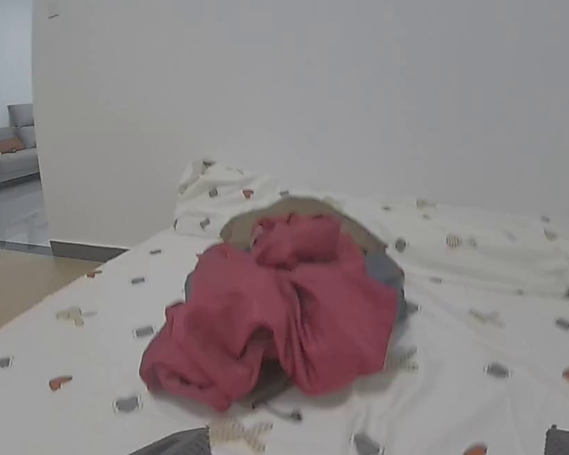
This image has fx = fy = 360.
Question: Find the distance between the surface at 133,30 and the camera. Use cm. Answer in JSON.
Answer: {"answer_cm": 145}

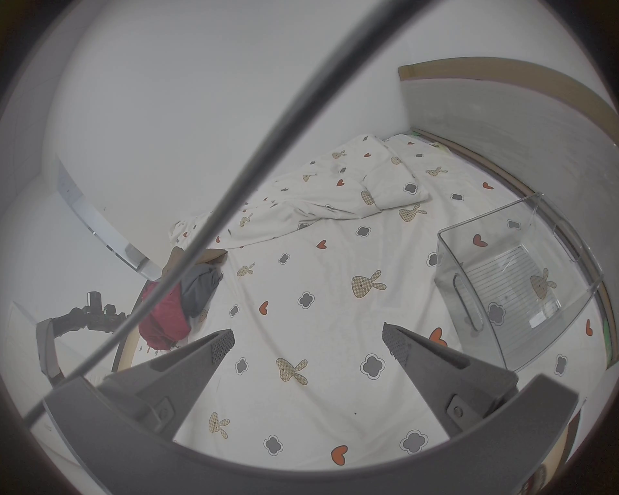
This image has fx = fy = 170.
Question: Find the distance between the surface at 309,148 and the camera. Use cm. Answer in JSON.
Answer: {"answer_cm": 93}

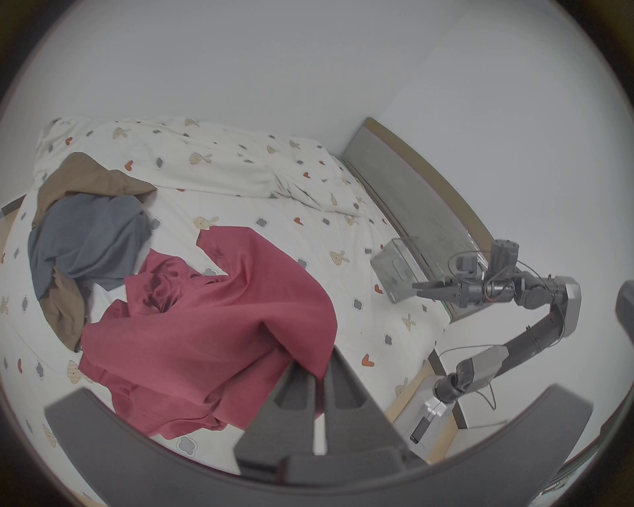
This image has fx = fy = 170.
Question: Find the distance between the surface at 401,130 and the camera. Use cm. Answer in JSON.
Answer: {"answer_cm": 101}

